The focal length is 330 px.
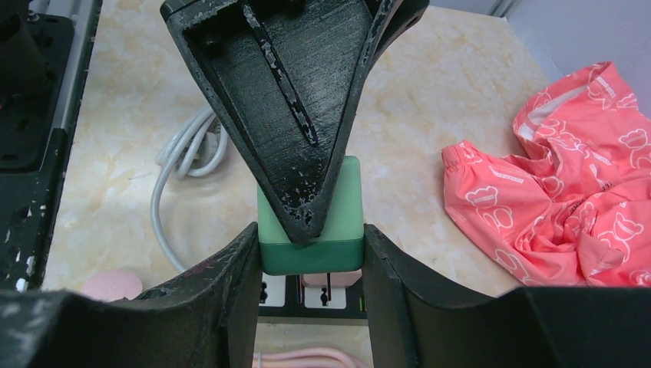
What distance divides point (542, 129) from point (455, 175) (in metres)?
0.221

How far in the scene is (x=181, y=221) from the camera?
0.295 meters

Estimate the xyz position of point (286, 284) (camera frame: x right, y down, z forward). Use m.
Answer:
(-0.031, 0.078, 0.261)

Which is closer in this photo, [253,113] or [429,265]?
[253,113]

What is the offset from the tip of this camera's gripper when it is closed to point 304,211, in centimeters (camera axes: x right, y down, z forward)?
(-0.4, -1.1, -3.2)

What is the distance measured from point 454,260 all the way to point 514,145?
0.751ft

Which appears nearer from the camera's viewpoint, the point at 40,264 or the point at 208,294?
the point at 208,294

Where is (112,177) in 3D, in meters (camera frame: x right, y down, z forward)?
(-0.194, -0.008, 0.299)

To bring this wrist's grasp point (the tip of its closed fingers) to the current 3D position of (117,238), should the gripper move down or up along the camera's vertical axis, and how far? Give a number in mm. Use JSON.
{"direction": "down", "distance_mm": 23}

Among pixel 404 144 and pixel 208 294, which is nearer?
pixel 208 294

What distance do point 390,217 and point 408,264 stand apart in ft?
0.857

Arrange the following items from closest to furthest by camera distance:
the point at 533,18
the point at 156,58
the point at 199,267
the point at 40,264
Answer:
the point at 199,267, the point at 40,264, the point at 156,58, the point at 533,18

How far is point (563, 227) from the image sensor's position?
36.0 centimetres

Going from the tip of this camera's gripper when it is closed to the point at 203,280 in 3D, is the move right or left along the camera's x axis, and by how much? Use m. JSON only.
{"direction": "left", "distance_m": 0.028}

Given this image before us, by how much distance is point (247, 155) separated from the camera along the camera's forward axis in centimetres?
11.3

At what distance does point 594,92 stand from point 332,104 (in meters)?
0.554

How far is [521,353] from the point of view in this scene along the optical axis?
0.039 meters

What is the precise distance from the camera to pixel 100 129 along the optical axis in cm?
32.0

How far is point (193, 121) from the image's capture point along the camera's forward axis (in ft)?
1.004

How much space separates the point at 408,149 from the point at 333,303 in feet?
0.739

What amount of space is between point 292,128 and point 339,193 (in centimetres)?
3.1

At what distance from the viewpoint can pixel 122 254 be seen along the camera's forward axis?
269 mm

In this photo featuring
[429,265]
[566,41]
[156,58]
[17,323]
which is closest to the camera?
[17,323]

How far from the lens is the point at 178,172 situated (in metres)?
0.292

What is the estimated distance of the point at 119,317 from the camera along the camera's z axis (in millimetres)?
42

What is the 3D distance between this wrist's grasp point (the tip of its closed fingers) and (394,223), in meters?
0.219

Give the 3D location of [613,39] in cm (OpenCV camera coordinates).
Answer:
(45.1, -23.0, 51.4)
